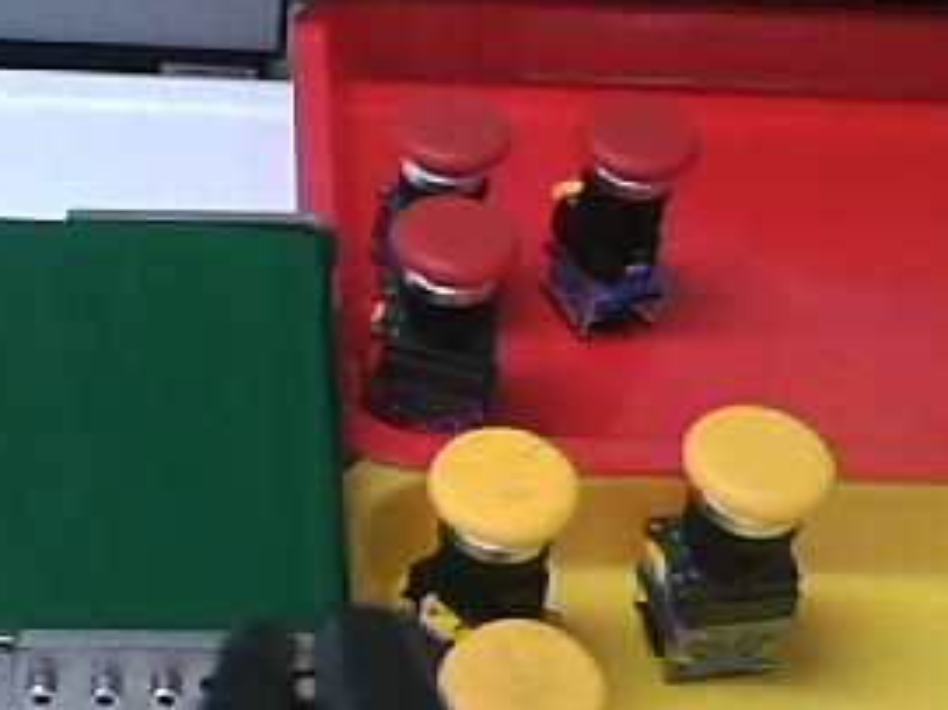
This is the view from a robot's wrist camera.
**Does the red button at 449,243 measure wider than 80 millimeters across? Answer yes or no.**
no

